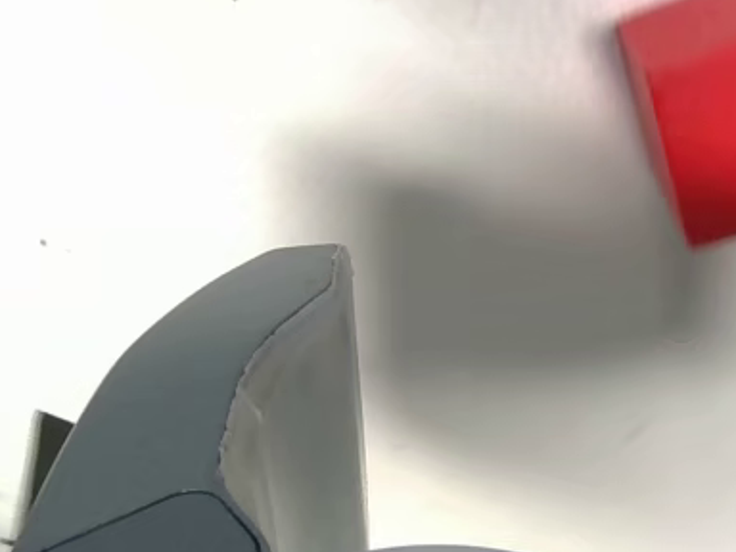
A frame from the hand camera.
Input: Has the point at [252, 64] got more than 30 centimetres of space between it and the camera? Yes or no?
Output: no
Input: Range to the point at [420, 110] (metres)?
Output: 0.187 metres
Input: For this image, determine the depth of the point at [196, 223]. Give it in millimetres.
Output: 211 millimetres
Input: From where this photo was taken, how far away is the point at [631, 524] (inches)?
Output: 10.0 inches
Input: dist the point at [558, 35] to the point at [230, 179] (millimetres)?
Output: 90 millimetres
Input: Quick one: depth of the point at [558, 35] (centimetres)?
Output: 17.4 centimetres
